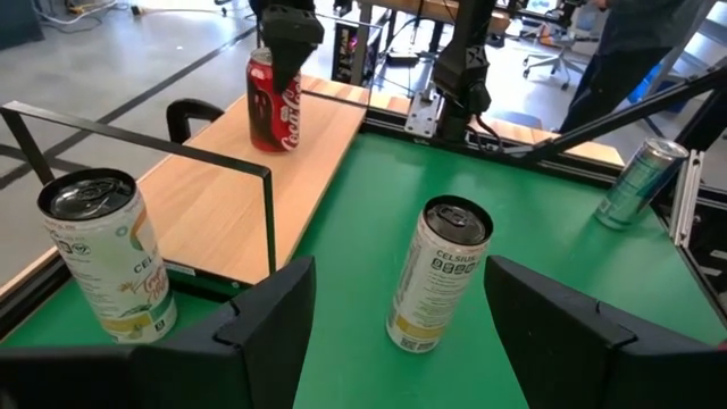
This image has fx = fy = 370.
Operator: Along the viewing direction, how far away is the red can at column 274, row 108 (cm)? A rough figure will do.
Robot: 46
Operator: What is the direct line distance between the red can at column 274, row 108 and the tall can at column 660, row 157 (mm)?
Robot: 533
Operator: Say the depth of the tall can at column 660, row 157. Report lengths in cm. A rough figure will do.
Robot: 51
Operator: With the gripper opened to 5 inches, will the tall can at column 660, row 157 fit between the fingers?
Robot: yep
